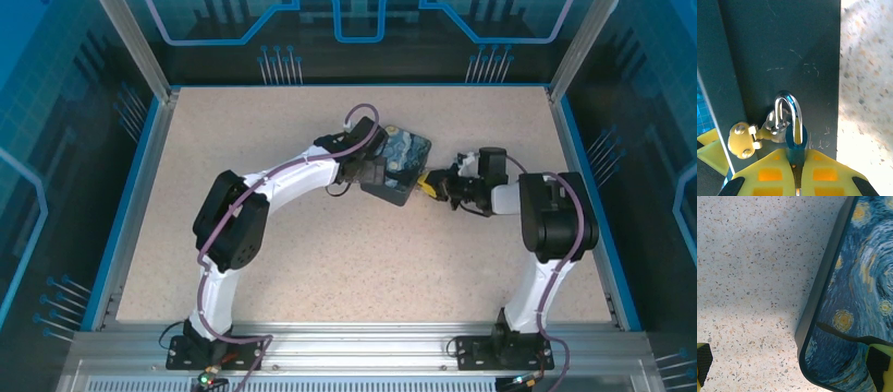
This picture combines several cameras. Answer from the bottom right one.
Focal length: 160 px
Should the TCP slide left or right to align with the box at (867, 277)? right
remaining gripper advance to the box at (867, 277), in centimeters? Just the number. 2.3
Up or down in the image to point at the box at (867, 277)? up
